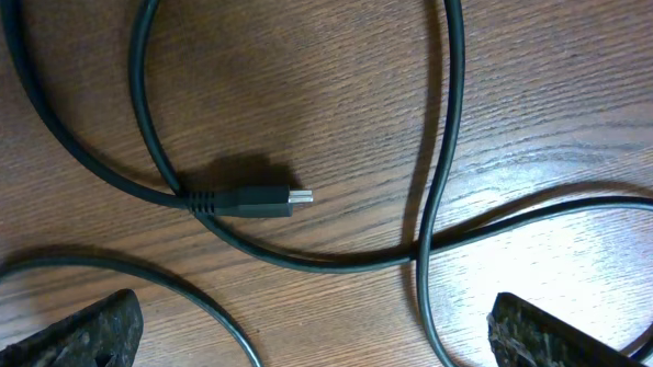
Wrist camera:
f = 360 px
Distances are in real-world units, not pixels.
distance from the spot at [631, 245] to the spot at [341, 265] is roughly 14.4 centimeters
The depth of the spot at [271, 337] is 18.7 centimeters.
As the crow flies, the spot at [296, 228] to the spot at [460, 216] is 7.7 centimeters.
